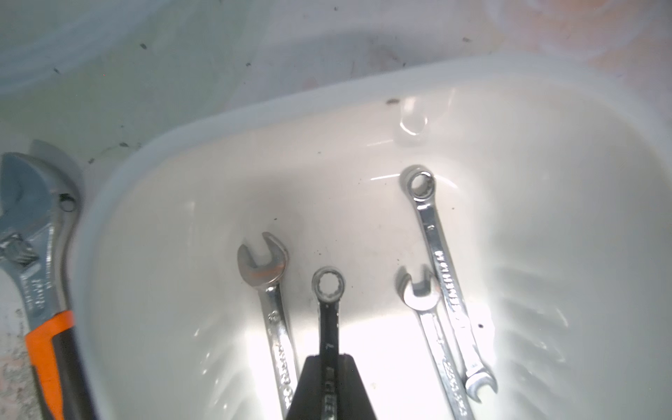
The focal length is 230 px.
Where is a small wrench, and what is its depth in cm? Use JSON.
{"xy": [423, 193], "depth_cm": 11.7}
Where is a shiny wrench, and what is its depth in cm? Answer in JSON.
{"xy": [423, 302], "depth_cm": 12.4}
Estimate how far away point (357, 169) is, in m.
0.118
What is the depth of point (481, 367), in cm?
12.7
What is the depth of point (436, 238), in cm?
12.0
